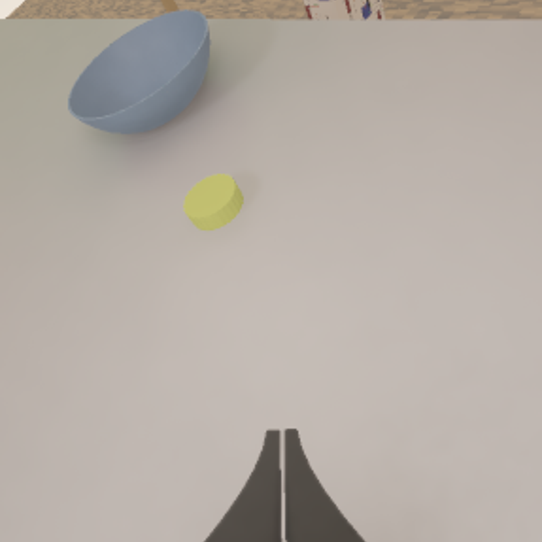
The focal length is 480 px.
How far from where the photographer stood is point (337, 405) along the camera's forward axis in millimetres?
286

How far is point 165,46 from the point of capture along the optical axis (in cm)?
63.4

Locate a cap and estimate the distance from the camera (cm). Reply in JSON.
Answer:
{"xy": [214, 203], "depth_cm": 42.7}

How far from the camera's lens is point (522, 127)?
36.3cm

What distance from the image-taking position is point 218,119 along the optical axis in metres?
0.539

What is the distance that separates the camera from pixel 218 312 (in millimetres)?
371

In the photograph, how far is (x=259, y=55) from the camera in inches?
23.05

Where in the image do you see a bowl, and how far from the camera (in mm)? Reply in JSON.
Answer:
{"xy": [144, 72], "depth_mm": 643}

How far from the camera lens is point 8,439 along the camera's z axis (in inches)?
14.87
